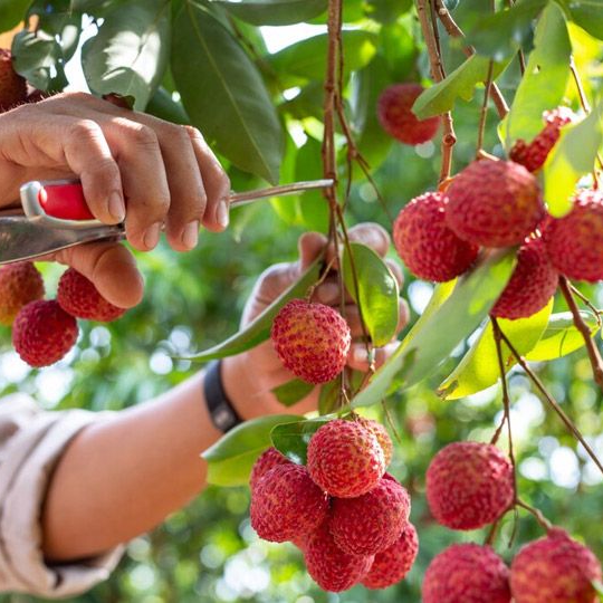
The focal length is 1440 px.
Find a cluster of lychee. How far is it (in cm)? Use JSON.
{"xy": [337, 507], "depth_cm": 52.7}
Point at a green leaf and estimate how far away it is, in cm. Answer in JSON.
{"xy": [441, 328], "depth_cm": 44.1}
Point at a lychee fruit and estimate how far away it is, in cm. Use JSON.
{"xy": [599, 238], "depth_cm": 43.3}
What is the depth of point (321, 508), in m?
0.525
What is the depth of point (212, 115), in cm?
65.0
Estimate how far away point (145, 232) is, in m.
0.545
